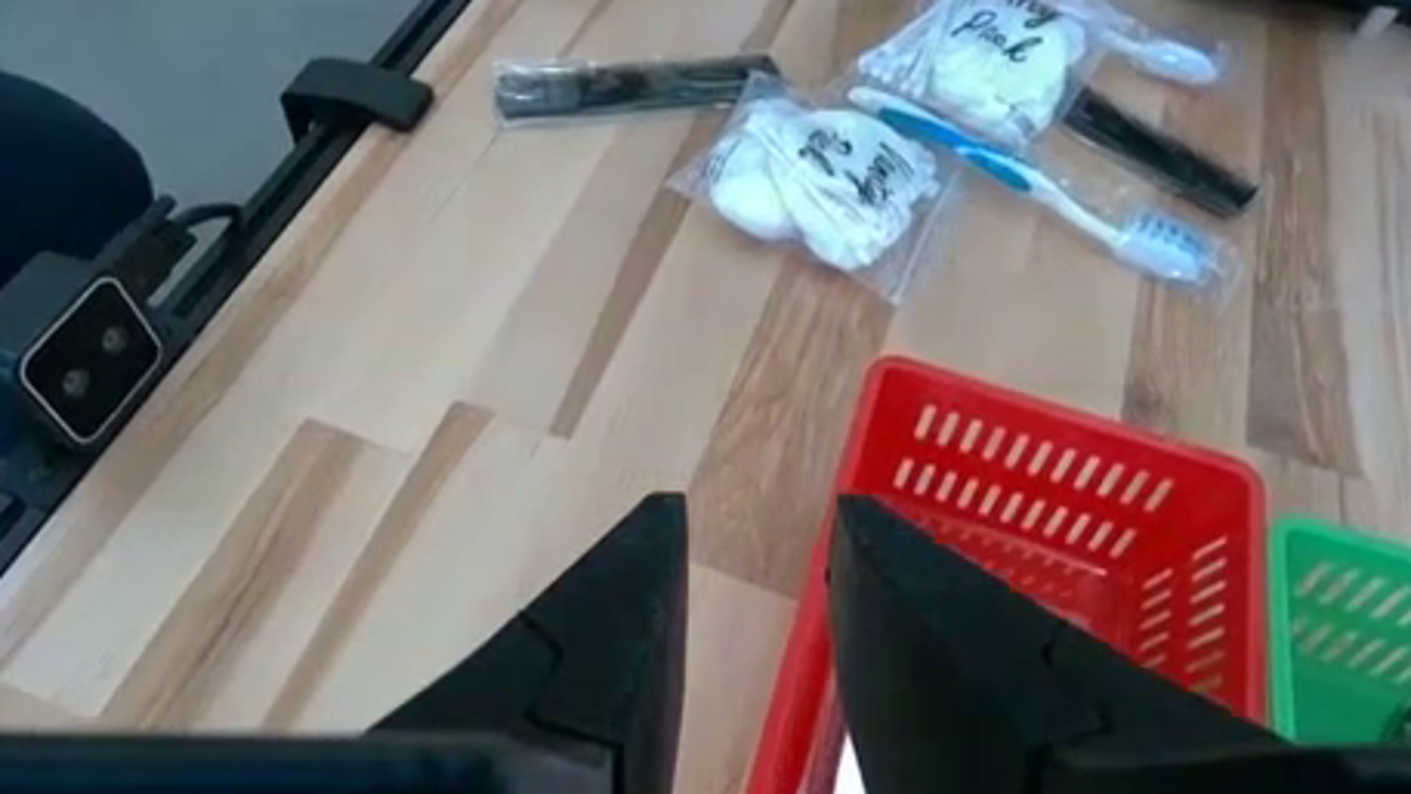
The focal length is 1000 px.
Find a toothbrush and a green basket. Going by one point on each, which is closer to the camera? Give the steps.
Toothbrush: at (1153, 245), depth ~ 39.9 cm
Green basket: at (1400, 625), depth ~ 27.6 cm
Depths: 27.6 < 39.9
Closer: green basket
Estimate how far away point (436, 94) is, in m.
0.437
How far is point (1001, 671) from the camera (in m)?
0.066
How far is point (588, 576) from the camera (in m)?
0.082
